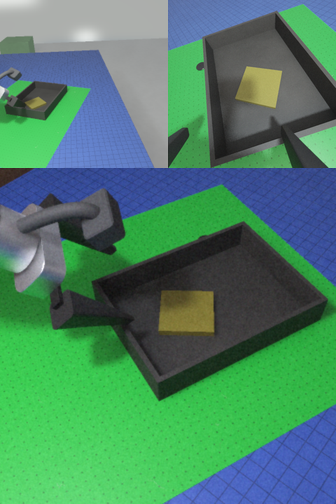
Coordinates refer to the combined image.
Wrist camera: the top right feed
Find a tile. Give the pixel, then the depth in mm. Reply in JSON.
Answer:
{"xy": [259, 87], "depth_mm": 169}

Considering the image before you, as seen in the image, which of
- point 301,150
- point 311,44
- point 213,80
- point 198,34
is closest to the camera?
point 301,150

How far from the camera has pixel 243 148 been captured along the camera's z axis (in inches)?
5.50

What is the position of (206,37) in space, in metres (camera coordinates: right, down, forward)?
(-0.096, -0.099, 0.214)

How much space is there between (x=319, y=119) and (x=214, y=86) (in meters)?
0.169

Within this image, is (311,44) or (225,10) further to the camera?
(225,10)

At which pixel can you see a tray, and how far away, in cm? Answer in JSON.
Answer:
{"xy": [295, 94], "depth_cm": 16.1}

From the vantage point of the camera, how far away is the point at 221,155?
0.407ft

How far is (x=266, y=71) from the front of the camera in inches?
7.14

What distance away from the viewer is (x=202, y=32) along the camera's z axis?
29.5 cm

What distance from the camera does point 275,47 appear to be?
0.215 metres

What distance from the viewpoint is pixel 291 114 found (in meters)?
0.149

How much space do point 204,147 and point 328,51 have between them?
26.8cm

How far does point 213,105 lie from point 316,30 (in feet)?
0.839

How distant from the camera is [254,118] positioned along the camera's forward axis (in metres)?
0.155

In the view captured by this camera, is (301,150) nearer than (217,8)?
Yes

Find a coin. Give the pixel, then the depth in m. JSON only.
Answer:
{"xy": [200, 66], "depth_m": 0.228}

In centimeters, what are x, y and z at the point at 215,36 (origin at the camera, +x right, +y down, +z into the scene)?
(-7.8, -10.3, 21.8)

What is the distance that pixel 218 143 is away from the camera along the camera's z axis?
0.126 metres

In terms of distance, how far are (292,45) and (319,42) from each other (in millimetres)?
65
